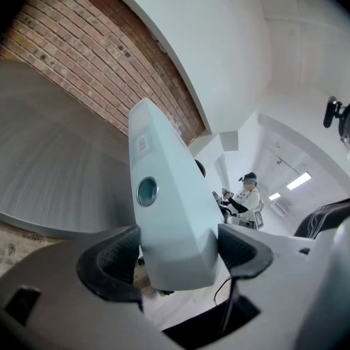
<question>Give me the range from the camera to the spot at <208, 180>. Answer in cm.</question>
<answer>about 214.7 centimetres</answer>
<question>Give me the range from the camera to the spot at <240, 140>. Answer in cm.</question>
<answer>about 112.9 centimetres</answer>
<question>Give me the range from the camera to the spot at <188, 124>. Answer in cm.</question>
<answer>about 105.2 centimetres</answer>
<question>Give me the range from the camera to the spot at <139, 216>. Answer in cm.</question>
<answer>about 11.0 centimetres</answer>
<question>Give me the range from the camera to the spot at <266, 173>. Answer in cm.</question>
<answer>about 321.9 centimetres</answer>
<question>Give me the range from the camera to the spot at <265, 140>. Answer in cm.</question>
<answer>about 223.9 centimetres</answer>
